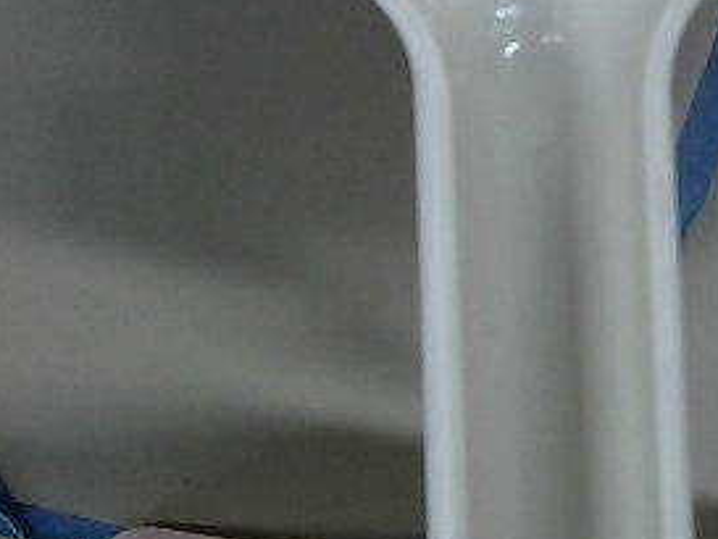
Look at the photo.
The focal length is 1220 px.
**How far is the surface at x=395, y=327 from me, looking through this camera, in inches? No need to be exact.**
10

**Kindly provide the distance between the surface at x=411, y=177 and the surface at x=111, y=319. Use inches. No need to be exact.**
3

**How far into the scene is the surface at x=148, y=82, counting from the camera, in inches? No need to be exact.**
10

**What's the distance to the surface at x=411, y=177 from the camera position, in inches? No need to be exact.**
10

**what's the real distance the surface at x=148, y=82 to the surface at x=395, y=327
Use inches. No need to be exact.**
3

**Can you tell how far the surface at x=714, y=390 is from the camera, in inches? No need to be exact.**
10

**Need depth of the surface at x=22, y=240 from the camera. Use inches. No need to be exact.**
10

